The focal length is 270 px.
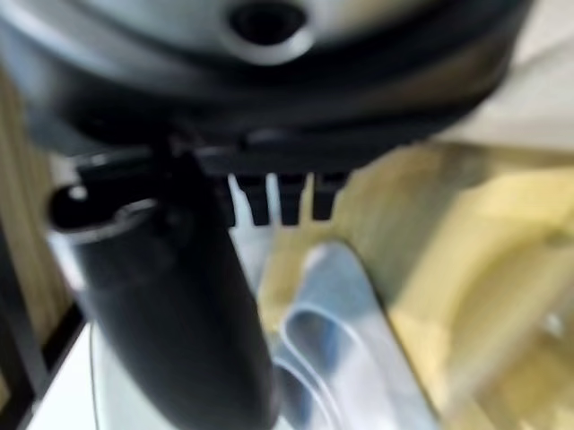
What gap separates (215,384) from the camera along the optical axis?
7.8 cm

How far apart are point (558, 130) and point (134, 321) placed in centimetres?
18.5

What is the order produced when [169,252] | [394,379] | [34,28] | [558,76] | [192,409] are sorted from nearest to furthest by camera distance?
[34,28] < [169,252] < [192,409] < [558,76] < [394,379]

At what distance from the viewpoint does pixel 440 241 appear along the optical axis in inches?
7.42

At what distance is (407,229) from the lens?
20.8 centimetres

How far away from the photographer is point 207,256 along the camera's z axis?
66 mm

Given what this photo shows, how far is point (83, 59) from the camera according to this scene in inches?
1.66

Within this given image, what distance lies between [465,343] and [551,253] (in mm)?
73

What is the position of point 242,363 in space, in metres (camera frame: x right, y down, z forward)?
(-0.013, 0.042, 0.081)

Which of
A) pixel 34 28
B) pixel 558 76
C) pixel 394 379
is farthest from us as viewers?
pixel 394 379

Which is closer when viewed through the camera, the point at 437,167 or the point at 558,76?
the point at 558,76

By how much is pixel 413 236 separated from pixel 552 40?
129 millimetres

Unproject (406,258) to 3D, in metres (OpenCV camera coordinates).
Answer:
(0.092, 0.026, 0.207)

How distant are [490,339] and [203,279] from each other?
0.181 meters

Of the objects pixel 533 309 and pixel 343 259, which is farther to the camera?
pixel 343 259

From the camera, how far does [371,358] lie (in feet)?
0.615

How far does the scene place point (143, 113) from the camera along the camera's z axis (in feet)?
0.166

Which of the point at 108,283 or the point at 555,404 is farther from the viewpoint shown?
the point at 555,404

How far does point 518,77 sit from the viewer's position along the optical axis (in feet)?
0.427

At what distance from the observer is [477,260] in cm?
17.2

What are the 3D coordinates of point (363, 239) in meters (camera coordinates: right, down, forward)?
(0.069, 0.014, 0.242)

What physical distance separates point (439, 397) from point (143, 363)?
193 mm

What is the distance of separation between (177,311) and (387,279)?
0.624 ft
